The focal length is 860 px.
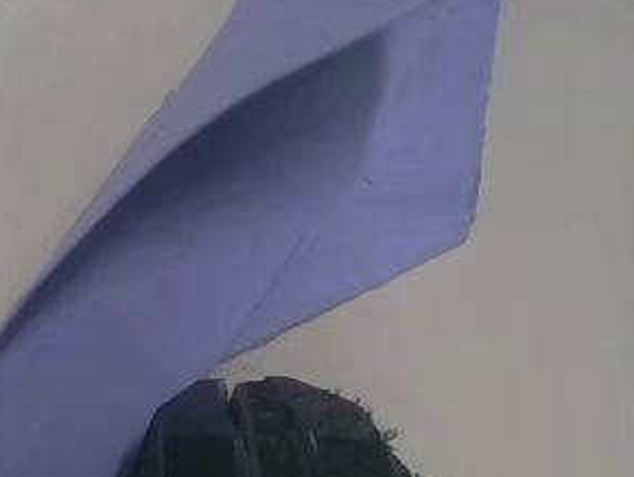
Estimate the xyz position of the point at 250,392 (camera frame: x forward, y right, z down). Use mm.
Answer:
(81, -6, 15)

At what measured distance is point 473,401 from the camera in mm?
105

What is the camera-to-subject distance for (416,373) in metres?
0.105

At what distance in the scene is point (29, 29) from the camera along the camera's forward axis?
0.401ft

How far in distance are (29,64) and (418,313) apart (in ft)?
0.206

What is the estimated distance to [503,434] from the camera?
103mm

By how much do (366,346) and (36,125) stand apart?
0.169 feet

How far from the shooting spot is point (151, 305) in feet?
0.317

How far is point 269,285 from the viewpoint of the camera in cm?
10.4

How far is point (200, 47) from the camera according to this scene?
12.4 centimetres

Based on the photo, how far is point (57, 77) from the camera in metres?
0.118

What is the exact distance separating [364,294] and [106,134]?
3.9 centimetres

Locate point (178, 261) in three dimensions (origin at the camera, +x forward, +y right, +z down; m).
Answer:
(0.101, -0.016, 0.003)

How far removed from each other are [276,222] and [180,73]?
0.028m

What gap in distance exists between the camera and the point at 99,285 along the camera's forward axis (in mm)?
97

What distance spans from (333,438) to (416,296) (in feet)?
0.137

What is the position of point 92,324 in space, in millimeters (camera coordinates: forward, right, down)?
(93, -25, 10)

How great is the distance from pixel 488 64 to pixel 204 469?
0.083 m
